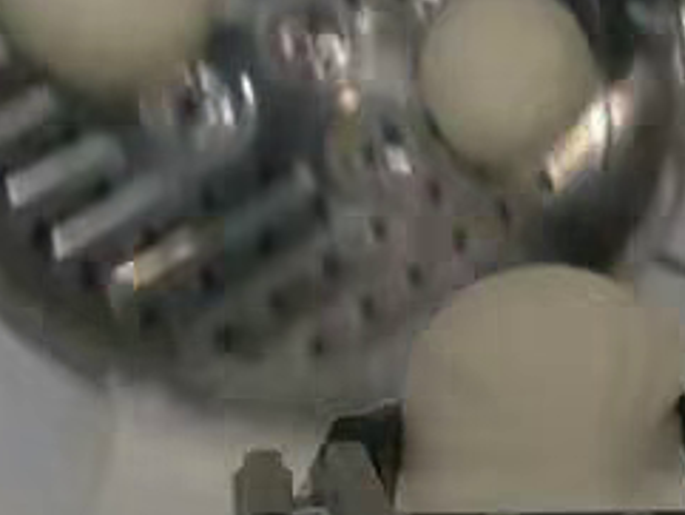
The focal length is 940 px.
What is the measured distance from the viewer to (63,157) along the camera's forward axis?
35.4 centimetres

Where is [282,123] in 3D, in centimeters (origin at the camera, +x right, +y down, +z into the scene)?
(-2.2, -5.2, 37.5)

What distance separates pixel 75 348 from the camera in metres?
0.317

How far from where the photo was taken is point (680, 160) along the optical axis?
33.7cm

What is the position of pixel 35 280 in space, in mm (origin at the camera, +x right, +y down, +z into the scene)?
(-103, 7, 343)

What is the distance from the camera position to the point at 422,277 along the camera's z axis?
38.4cm

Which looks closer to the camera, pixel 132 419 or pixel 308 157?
pixel 132 419

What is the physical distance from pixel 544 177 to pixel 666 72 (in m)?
0.067

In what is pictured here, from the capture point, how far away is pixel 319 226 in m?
0.376

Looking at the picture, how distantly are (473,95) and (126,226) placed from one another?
0.138 meters

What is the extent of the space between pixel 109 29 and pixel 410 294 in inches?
5.86

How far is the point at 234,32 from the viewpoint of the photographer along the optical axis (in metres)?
0.373

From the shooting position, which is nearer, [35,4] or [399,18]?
[35,4]

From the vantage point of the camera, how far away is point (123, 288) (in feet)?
1.160

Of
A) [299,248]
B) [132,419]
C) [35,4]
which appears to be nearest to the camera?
[132,419]

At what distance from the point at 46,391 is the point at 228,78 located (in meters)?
0.202

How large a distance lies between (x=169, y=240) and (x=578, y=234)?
0.511 ft

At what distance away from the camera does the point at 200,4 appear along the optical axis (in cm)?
35.0

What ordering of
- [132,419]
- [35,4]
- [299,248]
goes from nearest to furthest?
1. [132,419]
2. [35,4]
3. [299,248]

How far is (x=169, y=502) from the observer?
0.304 metres

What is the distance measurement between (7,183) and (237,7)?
107mm

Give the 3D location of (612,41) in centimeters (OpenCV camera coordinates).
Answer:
(11.3, -9.1, 37.8)
